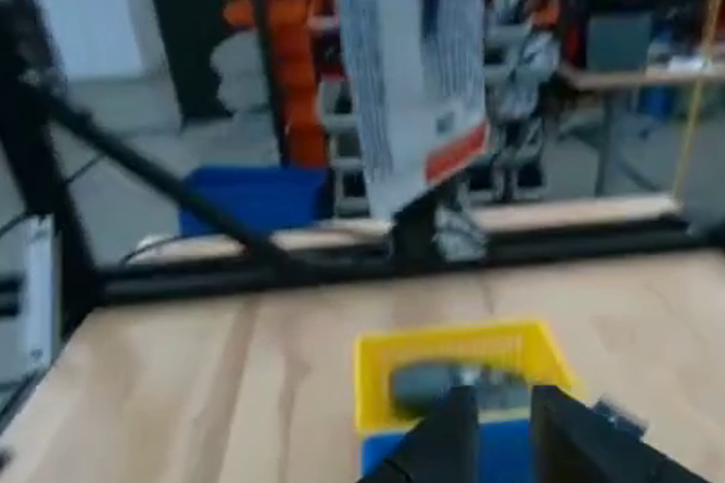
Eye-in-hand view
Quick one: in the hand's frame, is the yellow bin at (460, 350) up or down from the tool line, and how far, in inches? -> down by 5.5 inches
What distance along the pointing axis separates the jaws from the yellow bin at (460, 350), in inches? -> 13.0 inches
